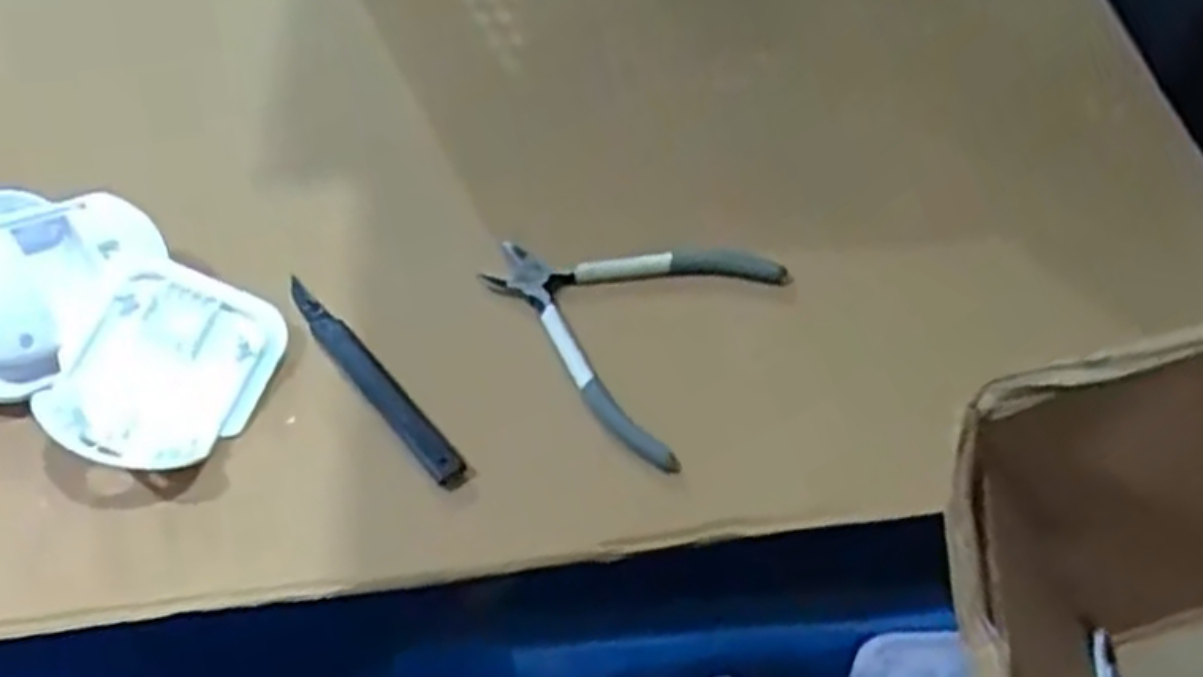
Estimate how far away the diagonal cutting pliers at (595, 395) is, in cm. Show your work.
Edges: (481, 275), (789, 279)
Actual span across the view ≈ 15.4 cm
Span in pixels = √((789 − 481)² + (279 − 275)²) = 308 px
Focal length ≈ 1080 px
Depth = focal length × actual span / span in pixels = 1080 × 15.4 / 308 = 54.0 cm
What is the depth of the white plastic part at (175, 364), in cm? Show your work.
Edges: (231, 285), (97, 463)
Actual span across the view ≈ 10.5 cm
Span in pixels = √((231 − 97)² + (463 − 285)²) = 223 px
Depth = focal length × actual span / span in pixels = 1080 × 10.5 / 223 = 50.9 cm
